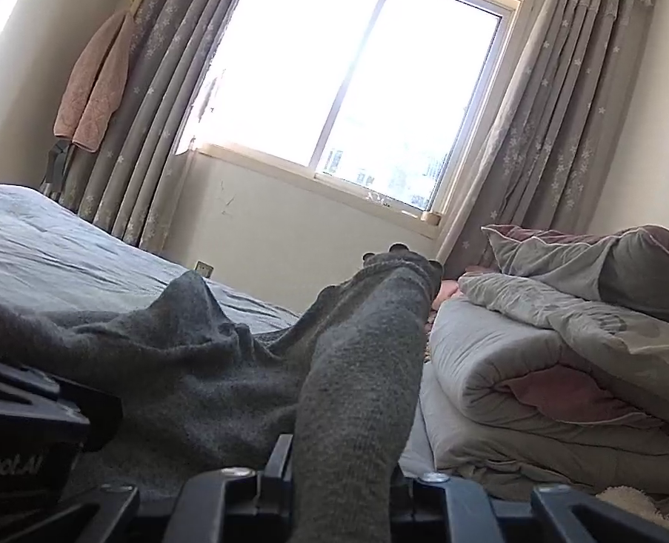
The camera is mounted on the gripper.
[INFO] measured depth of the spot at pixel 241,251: 272 centimeters
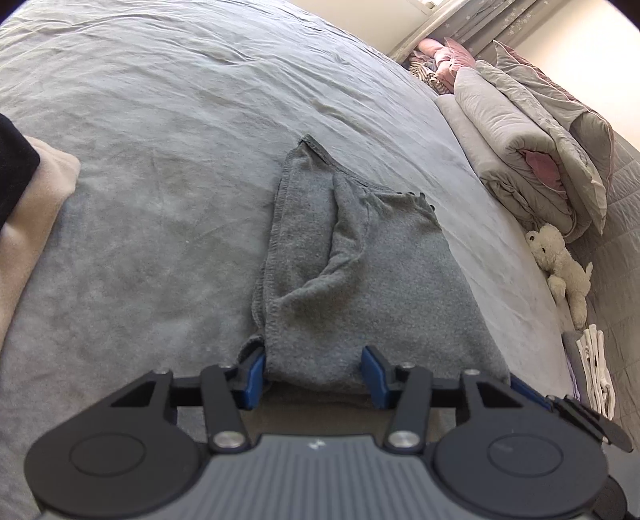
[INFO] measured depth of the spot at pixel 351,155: 34 centimeters
